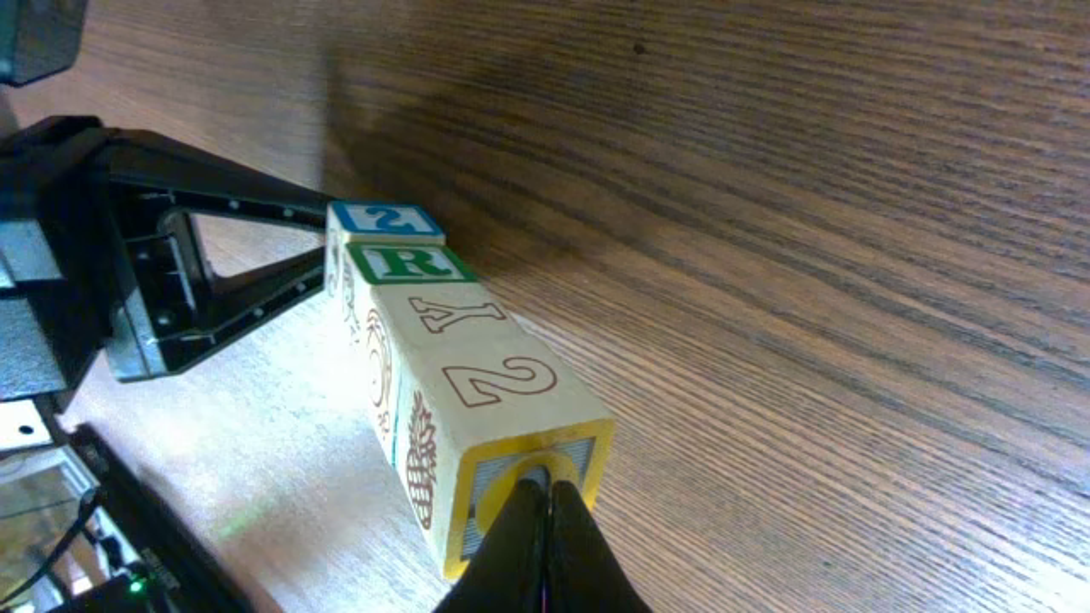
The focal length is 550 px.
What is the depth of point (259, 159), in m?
0.239
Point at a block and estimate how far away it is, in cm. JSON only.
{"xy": [501, 416], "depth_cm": 9.2}
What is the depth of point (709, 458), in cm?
14.7
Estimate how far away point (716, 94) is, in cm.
12.6
